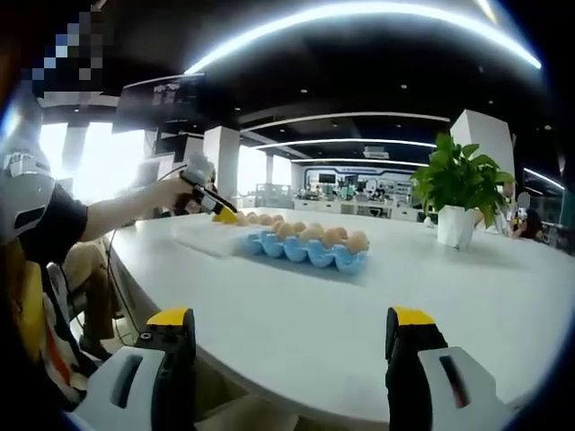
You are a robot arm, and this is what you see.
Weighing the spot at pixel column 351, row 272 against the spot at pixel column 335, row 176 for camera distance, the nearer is the spot at pixel column 351, row 272.
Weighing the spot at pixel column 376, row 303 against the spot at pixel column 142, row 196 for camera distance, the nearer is the spot at pixel column 376, row 303.
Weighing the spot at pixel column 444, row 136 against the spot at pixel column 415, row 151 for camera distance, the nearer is the spot at pixel column 444, row 136.
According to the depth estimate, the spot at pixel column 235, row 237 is thirty-nine centimetres from the camera.
